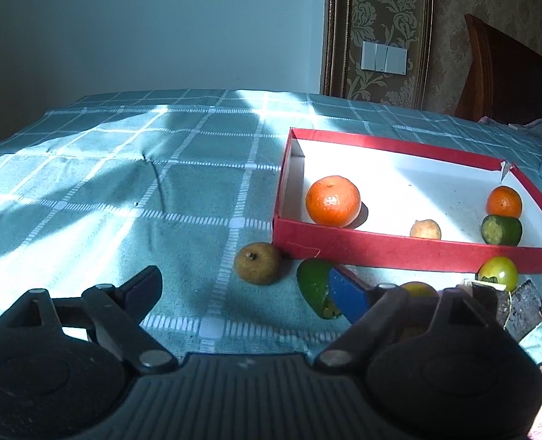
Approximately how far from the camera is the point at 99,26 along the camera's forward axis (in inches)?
25.60

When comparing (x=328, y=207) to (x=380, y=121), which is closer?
(x=328, y=207)

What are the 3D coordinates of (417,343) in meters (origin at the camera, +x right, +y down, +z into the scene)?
(0.036, 0.031, 0.065)

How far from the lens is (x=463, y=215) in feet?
0.913

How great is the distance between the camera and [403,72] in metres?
0.852

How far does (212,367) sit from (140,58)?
2.997 feet

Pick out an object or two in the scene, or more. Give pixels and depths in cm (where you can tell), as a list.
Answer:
- green round fruit (498, 271): 17.3 cm
- wooden chair (502, 71)
- small tan fruit (425, 229): 21.5 cm
- green wedge (316, 289): 17.6 cm
- red box (419, 254): 19.9 cm
- brown pear-like fruit (258, 263): 18.5 cm

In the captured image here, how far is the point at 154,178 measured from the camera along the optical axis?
0.301 m

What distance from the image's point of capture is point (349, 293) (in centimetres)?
12.1

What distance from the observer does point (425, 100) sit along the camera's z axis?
38.83 inches

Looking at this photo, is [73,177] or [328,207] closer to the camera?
[328,207]

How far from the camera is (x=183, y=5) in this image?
2.211ft

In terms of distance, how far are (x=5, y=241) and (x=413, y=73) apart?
1.103 metres

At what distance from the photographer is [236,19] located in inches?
28.45

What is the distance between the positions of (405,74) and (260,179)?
2.742ft

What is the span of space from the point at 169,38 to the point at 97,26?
0.748ft

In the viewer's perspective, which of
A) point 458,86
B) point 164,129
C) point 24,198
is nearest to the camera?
point 24,198

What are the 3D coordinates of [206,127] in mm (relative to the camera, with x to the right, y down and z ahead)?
(-96, -139, 438)
